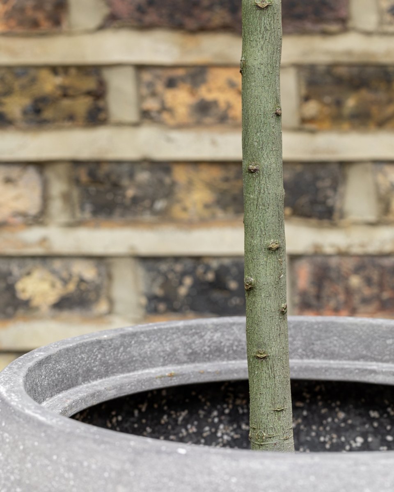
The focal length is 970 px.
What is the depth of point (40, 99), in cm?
81.3
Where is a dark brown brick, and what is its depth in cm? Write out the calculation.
Pixel: (196, 192)
Edges: (78, 192), (340, 192)
Apparent size = 340 - 78 = 262 px
Real size ≈ 22.0 cm
Depth = focal length · real size / apparent size = 970 · 22.0 / 262 = 81.5 cm
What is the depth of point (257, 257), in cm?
51.0
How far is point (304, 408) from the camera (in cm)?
57.8
